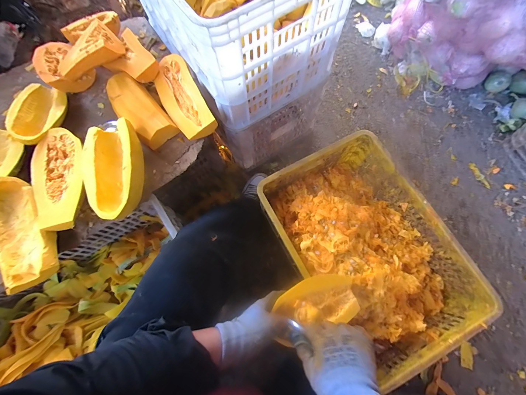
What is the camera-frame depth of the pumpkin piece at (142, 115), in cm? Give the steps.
Opposite edges: (110, 77), (165, 142)
Real span parallel to the image plane: about 21.1 cm
Span in pixels = sqrt((165 - 110)^2 + (142 - 77)^2) = 85 px
Focal length: about 240 px
Distance = focal length * real span / span in pixels = 240 * 21.1 / 85 = 59.6 cm
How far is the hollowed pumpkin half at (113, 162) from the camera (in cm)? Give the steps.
Opposite edges: (98, 127), (111, 220)
Real span parallel to the image plane: about 20.7 cm
Span in pixels = sqrt((111 - 98)^2 + (220 - 127)^2) = 94 px
Distance = focal length * real span / span in pixels = 240 * 20.7 / 94 = 52.9 cm
